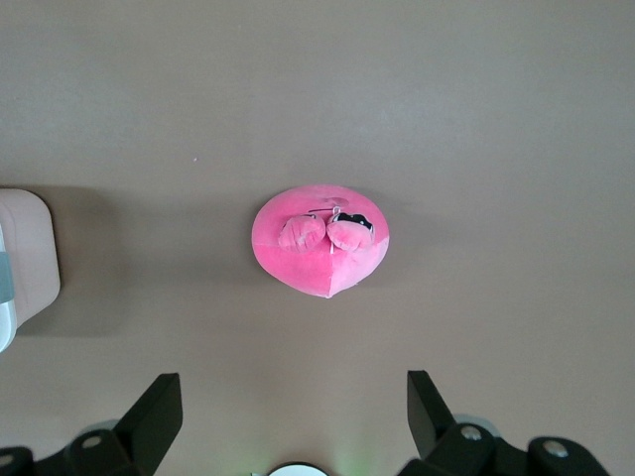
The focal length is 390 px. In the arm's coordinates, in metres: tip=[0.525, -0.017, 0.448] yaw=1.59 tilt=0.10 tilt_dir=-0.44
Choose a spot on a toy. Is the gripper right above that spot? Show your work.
Toy: at (318, 235)
Spot straight below the gripper: (318, 242)
Error right in the picture ~ 0.001 m
Error up in the picture ~ 0.009 m
Picture right, in the arm's axes = (cos(yaw), sin(yaw)) = (cos(1.59), sin(1.59)) = (-0.019, 1.000)
Picture up, in the arm's axes = (-sin(yaw), cos(yaw)) = (-1.000, -0.019)
Move = error right * picture right + error up * picture up = 0.001 * (-0.019, 1.000) + 0.009 * (-1.000, -0.019) = (-0.009, 0.001) m
Goal = tip + move = (0.525, -0.017) + (-0.009, 0.001) = (0.516, -0.016) m
Length of the move = sqrt((-0.009)**2 + 0.001**2) = 0.009 m
Lined up (within 0.02 m)? 0.009 < 0.02, so yes
